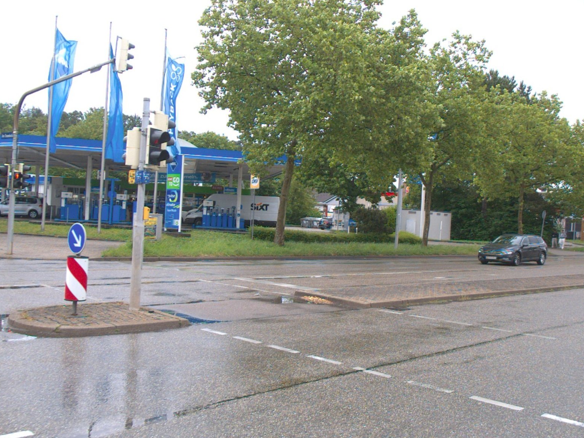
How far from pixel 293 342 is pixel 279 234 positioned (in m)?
20.9

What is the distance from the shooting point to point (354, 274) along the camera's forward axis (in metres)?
18.8

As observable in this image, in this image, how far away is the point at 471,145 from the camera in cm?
3548

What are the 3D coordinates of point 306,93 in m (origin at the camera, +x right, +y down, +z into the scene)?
(0.57, -4.67, 23.85)

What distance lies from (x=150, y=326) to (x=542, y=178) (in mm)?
44322

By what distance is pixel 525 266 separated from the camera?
87.7ft

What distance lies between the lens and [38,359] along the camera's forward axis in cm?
630

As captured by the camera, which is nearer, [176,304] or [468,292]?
[176,304]

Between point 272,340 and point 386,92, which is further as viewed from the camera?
point 386,92

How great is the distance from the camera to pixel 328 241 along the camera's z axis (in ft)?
109

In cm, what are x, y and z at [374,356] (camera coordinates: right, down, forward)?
(100, 157, 734)

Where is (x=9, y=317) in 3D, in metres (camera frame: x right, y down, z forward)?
(-3.96, 1.31, 8.57)

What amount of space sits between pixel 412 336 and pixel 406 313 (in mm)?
2286

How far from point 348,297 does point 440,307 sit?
1.80m

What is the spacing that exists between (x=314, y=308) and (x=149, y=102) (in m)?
4.53

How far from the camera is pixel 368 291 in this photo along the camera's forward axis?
13.2 meters

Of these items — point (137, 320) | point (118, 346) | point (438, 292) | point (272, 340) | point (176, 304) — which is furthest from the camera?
point (438, 292)

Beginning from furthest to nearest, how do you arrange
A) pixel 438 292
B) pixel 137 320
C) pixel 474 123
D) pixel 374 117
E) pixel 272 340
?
pixel 474 123, pixel 374 117, pixel 438 292, pixel 137 320, pixel 272 340

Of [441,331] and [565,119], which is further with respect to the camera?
[565,119]

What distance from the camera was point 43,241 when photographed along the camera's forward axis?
25.5 m

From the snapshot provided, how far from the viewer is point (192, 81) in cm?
2511

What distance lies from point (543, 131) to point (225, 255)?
28.6 meters

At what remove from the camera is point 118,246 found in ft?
79.8
